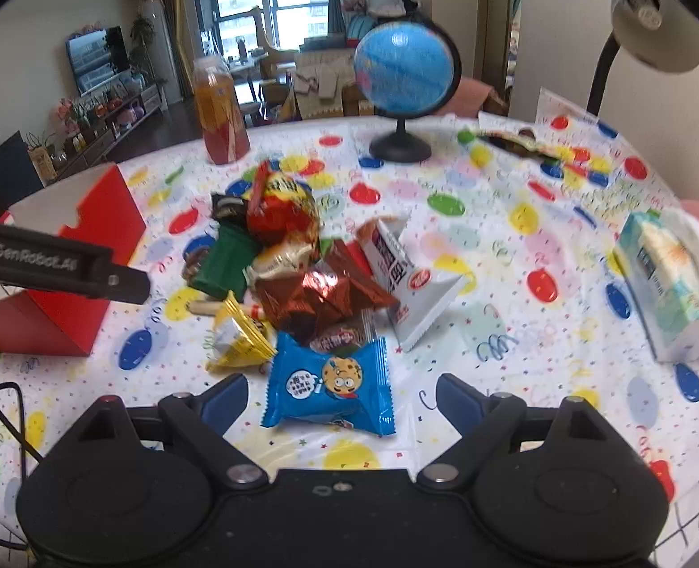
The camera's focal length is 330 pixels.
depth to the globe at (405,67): 0.344m
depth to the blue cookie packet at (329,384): 0.204m
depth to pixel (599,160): 0.423m
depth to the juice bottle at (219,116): 0.439m
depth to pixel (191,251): 0.318m
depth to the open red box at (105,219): 0.303m
